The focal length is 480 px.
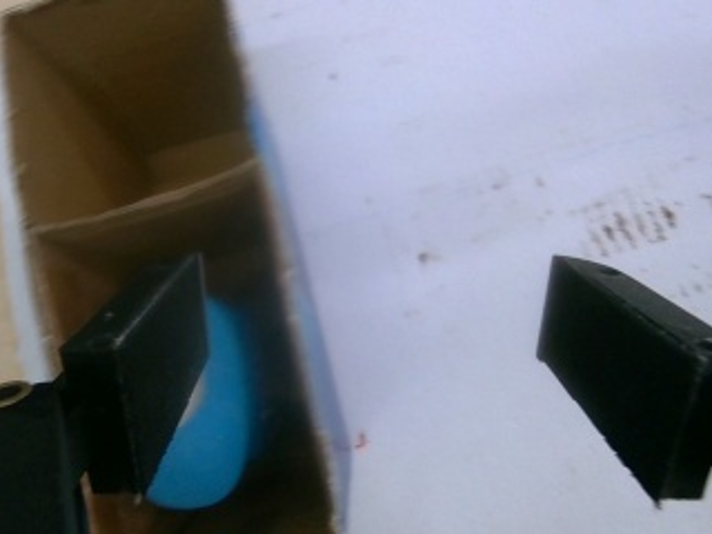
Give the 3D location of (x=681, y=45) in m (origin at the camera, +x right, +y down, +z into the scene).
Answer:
(0.246, -0.168, 0.378)

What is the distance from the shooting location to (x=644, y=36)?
0.38 metres

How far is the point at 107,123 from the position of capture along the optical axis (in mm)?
286

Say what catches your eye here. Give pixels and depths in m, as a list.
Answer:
- cardboard divider [147, 205]: 0.184 m

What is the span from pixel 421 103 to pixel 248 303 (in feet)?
0.65

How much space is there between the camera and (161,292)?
3.22 inches

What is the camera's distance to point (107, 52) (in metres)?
0.24

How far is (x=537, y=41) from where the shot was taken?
0.38m

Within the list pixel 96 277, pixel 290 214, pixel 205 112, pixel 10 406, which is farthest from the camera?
pixel 290 214

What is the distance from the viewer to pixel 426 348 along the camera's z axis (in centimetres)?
34.2

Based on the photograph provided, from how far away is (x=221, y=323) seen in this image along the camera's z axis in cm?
18.2

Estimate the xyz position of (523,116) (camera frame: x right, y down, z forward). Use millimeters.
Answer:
(125, -112, 368)

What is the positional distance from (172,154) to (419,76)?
195mm

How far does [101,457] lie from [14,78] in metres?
0.20

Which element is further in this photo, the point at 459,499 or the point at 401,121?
the point at 401,121

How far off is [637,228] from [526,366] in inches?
5.08

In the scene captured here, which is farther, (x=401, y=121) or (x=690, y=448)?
(x=401, y=121)

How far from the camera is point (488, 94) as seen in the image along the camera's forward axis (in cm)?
36.9
